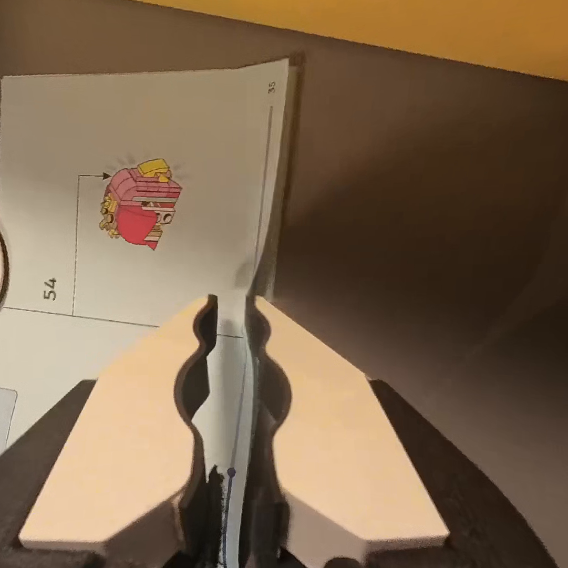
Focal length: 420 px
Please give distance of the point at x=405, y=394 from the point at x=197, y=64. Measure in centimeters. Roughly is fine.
14 cm

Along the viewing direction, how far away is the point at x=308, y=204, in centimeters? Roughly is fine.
16 cm

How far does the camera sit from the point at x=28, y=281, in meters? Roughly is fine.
0.17 m

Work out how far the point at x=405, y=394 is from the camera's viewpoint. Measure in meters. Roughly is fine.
0.15 m

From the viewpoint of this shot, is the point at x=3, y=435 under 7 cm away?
no

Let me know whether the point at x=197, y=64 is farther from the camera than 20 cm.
no

